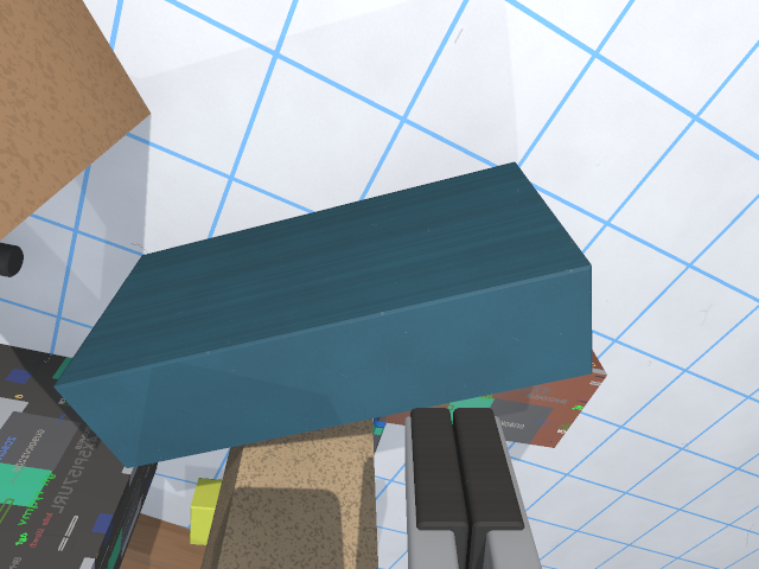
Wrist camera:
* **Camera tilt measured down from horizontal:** 55 degrees
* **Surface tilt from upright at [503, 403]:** 90 degrees
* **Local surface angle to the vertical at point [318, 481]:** 0 degrees
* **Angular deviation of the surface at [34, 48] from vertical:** 0 degrees
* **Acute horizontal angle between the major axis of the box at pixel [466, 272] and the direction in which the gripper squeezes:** 13 degrees
